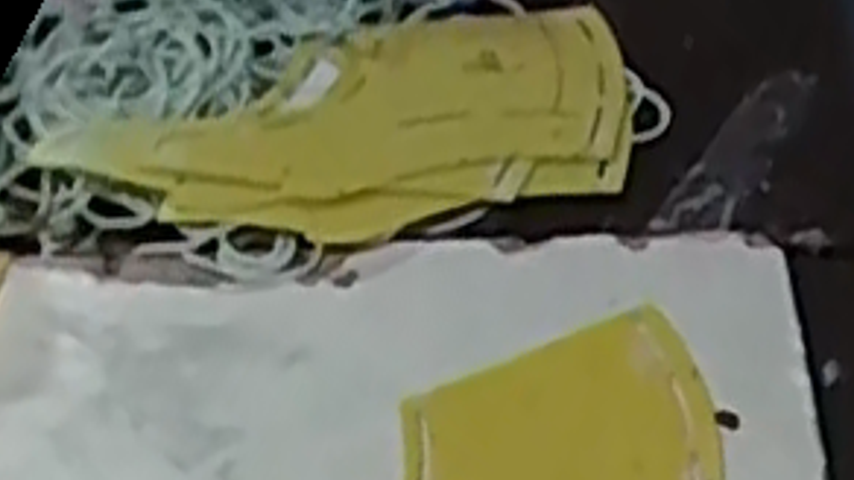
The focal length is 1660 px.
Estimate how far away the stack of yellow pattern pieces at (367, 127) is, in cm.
50.0
